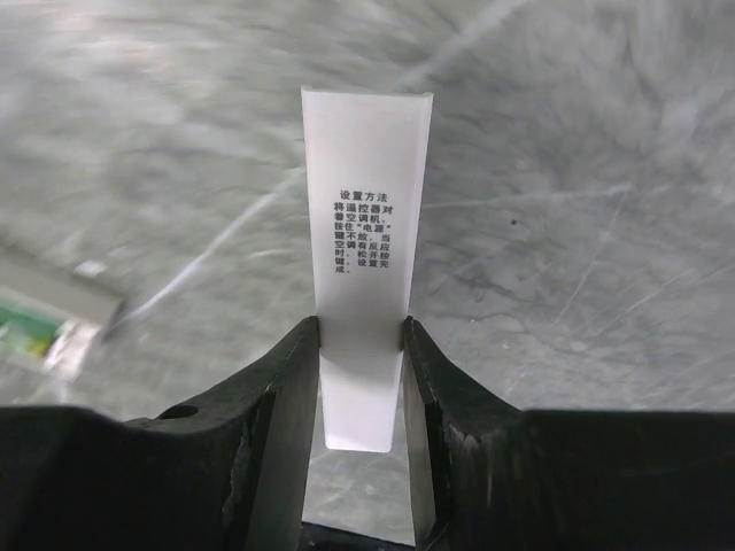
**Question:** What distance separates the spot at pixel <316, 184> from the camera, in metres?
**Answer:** 0.111m

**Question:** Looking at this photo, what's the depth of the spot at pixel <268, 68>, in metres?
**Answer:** 0.143m

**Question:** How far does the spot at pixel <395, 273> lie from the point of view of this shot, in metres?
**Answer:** 0.129m

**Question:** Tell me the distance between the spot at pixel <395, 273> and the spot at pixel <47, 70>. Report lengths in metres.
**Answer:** 0.125m

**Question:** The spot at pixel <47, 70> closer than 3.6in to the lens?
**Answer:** no

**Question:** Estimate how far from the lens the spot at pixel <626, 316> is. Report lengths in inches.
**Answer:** 8.2in

